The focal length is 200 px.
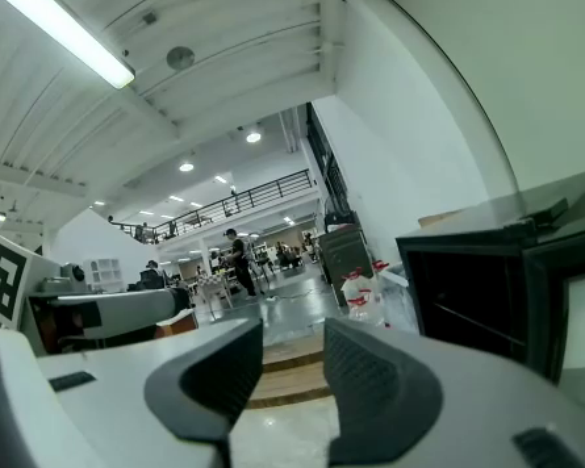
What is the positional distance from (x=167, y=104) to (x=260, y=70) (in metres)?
1.055

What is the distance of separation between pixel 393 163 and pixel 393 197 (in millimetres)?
341

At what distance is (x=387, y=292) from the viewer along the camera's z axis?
1.040m

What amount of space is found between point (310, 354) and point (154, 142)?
281.5 cm

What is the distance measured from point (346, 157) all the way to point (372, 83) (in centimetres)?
137.3

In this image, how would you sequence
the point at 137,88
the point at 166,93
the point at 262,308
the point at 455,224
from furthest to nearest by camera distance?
the point at 262,308 → the point at 166,93 → the point at 137,88 → the point at 455,224

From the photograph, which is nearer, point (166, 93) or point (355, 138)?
point (166, 93)

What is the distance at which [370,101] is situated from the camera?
138.3 cm

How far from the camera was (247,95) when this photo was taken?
1925 millimetres

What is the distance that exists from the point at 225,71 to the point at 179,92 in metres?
0.516

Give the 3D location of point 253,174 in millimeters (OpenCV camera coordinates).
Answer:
(-1254, -1891, 5994)

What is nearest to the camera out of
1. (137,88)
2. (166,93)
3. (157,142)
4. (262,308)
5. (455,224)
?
(455,224)

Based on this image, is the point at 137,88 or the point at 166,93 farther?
the point at 166,93

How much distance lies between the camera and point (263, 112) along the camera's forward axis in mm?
1977

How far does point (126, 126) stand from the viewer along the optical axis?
1.612 m

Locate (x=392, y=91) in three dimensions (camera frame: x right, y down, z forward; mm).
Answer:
(670, -939, 1039)

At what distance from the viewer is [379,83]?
3.730ft

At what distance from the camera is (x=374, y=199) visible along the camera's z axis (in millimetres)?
2157

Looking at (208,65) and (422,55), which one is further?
(208,65)

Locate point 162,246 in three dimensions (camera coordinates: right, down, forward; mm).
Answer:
(-4432, 477, 6029)

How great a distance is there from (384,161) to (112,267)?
6336 mm

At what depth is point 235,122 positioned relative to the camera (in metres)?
2.034

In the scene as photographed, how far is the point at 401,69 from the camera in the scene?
2.776 feet
